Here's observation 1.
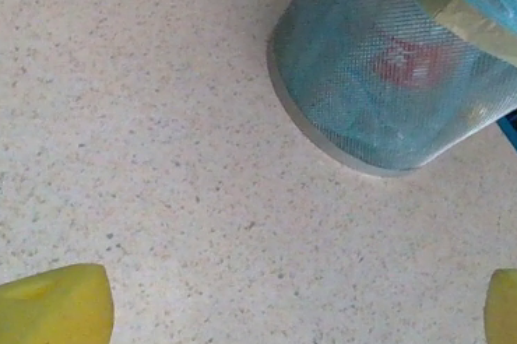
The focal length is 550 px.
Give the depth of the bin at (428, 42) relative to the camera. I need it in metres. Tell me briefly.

It's 0.397 metres away.

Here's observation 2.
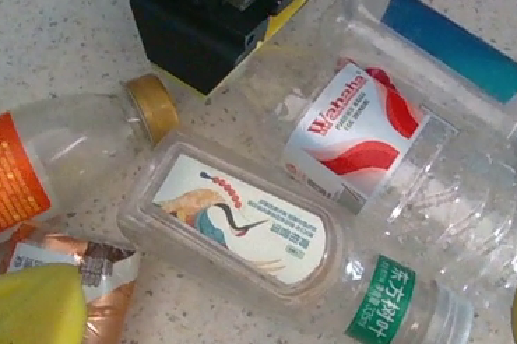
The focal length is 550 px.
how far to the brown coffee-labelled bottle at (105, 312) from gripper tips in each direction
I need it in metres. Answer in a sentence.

I'd say 0.081 metres to the left, 0.114 metres down and 0.095 metres forward.

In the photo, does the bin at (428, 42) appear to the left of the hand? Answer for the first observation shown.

No.

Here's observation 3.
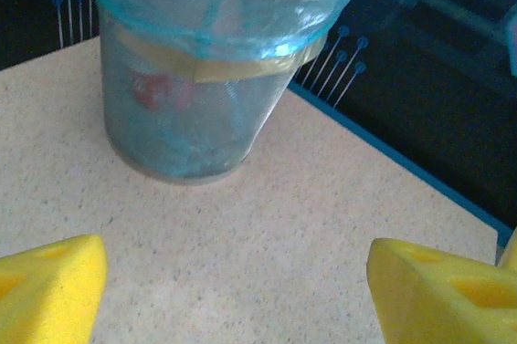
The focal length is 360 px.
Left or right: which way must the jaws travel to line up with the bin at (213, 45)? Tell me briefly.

Easy: left.

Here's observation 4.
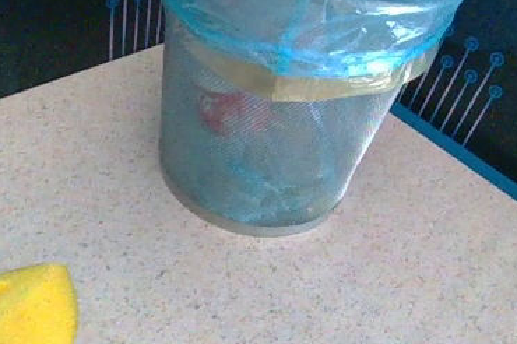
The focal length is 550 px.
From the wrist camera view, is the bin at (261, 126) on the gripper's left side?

Yes.

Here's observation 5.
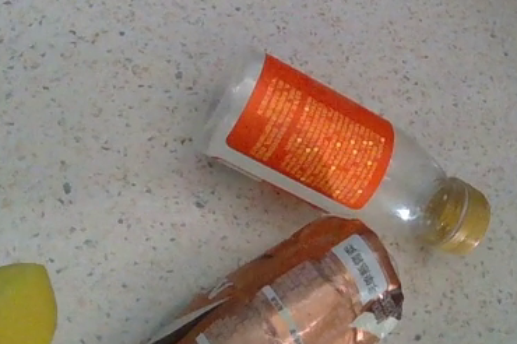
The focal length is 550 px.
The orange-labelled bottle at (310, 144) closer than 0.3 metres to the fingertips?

Yes.

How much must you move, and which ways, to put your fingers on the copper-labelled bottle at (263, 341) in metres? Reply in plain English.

0.012 metres to the left, 0.103 metres down and 0.073 metres forward from the fingertips.

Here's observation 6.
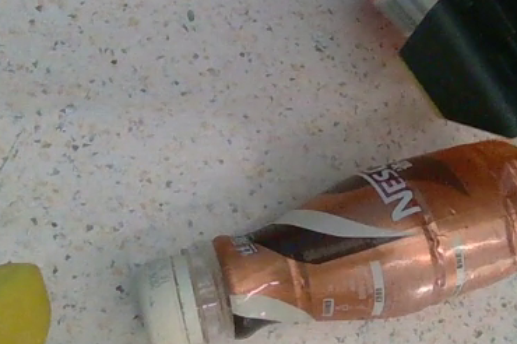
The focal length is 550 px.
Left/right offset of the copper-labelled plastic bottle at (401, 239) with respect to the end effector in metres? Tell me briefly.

0.038 metres to the right, approximately.

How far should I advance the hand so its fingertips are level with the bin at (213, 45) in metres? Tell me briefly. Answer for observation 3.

Something like 0.209 metres.

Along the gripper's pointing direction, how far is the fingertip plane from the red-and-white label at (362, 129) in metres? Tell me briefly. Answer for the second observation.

I'd say 0.151 metres.

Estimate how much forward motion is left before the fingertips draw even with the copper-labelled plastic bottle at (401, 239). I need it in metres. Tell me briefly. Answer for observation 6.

The copper-labelled plastic bottle at (401, 239): 0.084 metres.

